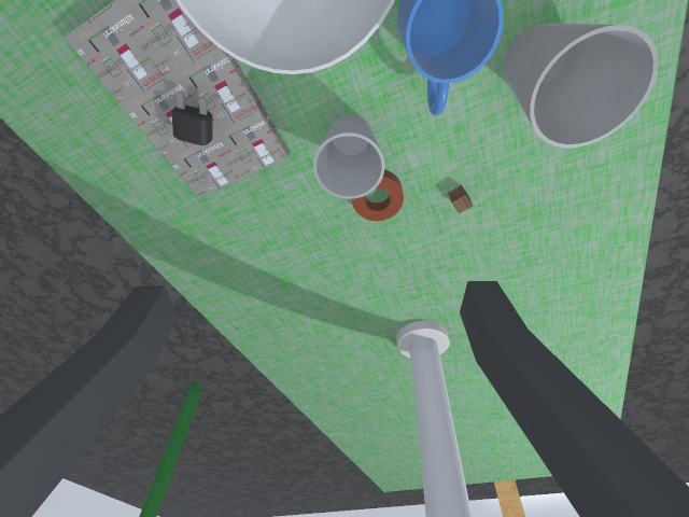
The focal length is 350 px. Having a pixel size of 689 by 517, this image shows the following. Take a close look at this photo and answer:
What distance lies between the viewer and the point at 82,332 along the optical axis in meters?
2.06

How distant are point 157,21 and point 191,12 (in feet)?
0.21

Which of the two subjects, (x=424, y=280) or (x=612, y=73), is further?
(x=424, y=280)

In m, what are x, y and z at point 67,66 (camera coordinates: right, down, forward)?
(-0.284, -0.197, 0.363)

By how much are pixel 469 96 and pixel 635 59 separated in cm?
13.8

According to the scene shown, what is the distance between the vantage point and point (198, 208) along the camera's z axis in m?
0.47

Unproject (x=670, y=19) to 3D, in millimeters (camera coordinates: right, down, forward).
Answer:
(294, -216, 320)

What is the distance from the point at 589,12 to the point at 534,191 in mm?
183

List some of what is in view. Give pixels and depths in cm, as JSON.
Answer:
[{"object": "cup", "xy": [349, 158], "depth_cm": 40.6}, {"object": "plug", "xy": [192, 122], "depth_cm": 35.4}, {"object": "book", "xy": [171, 63], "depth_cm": 34.3}, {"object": "mug", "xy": [448, 40], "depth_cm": 33.3}, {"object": "block", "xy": [460, 199], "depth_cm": 42.2}]

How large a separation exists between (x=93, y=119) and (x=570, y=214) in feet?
1.92

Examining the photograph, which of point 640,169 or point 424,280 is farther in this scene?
point 424,280

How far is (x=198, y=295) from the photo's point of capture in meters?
0.58

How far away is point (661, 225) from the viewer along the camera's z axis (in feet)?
4.73

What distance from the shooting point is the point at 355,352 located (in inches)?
26.52

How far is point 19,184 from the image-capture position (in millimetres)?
1421

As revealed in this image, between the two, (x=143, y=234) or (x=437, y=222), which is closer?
(x=437, y=222)

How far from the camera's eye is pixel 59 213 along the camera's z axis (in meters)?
1.51

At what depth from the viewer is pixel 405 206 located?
1.503ft
